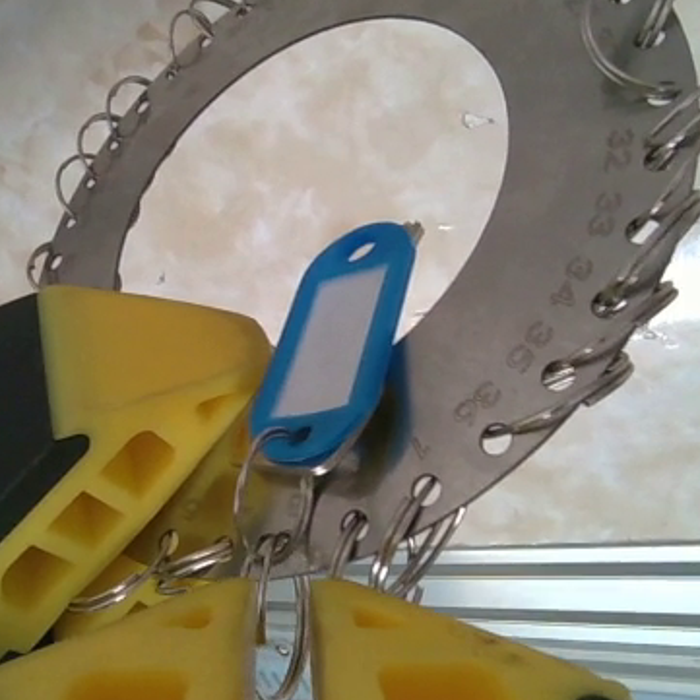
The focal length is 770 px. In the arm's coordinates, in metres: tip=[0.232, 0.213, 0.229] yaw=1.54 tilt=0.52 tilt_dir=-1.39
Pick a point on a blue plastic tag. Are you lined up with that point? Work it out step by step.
Blue plastic tag: pixel (324, 381)
Going straight down, the gripper lands at: (345, 520)
Gap right in the image ≈ -0.009 m
Gap up in the image ≈ 0.012 m
Image right, in the arm's axes = (cos(yaw), sin(yaw)) = (cos(1.54), sin(1.54)) = (0.031, 1.000)
Image up, in the arm's axes = (-sin(yaw), cos(yaw)) = (-1.000, 0.031)
Move = gap right × image right + gap up × image up = -0.009 × (0.031, 1.000) + 0.012 × (-1.000, 0.031) = (-0.012, -0.009) m
Goal = tip + move = (0.232, 0.213) + (-0.012, -0.009) = (0.220, 0.204) m
Length of the move = √((-0.012)² + (-0.009)²) = 0.015 m
Lined up (within 0.02 m)? 0.015 < 0.02, so yes
